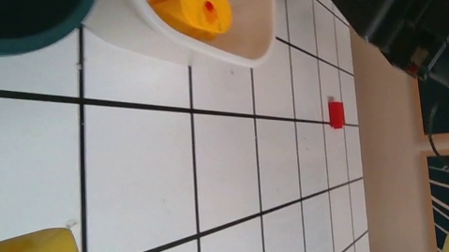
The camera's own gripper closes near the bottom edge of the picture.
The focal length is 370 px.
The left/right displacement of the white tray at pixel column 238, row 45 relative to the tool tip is 0.015 m left.
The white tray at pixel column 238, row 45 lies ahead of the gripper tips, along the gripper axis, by 0.226 m.
